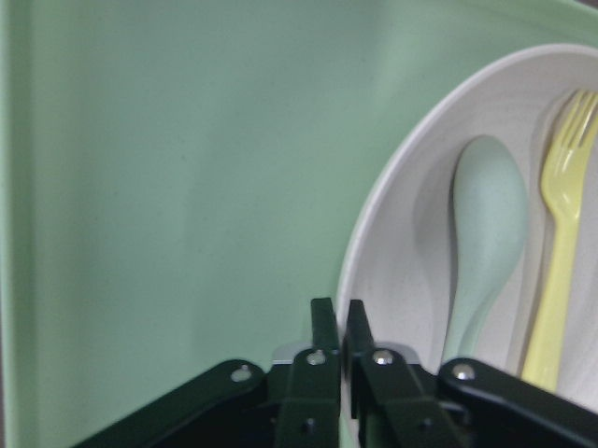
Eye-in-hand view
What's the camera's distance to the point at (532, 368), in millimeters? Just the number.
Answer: 211
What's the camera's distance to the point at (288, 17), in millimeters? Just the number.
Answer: 153
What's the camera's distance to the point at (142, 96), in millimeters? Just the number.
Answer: 137
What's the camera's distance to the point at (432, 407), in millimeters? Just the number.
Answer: 86
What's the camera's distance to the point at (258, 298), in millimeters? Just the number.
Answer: 165
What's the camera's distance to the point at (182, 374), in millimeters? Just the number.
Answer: 156
